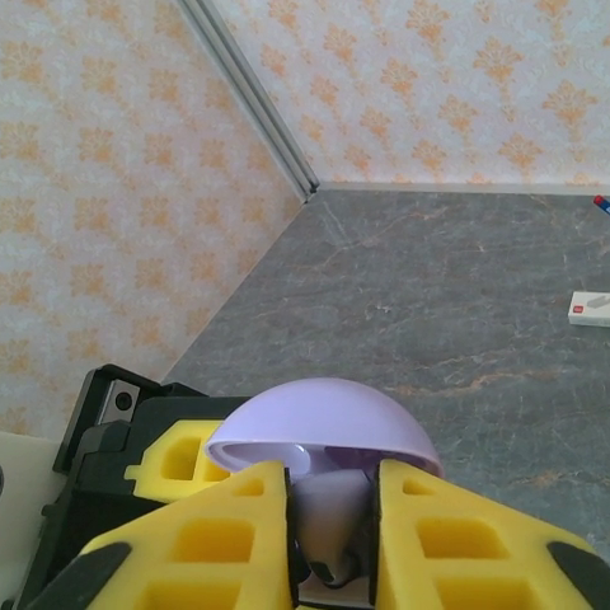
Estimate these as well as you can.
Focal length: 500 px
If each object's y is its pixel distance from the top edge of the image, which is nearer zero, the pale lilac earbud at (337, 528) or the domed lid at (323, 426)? The domed lid.
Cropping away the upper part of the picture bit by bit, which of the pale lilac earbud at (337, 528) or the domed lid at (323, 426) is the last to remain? The pale lilac earbud.
